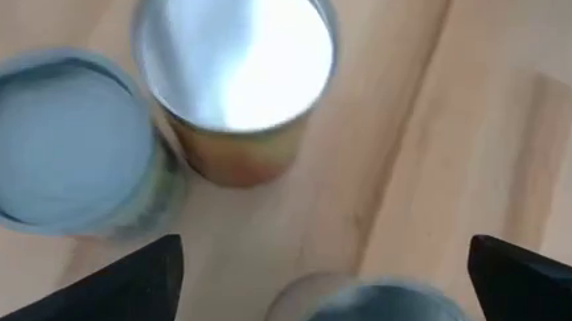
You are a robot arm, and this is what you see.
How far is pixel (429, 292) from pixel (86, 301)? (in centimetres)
9.5
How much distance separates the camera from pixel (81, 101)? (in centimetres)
14.9
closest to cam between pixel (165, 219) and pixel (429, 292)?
pixel (429, 292)
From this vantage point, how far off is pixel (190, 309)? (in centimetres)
21.0
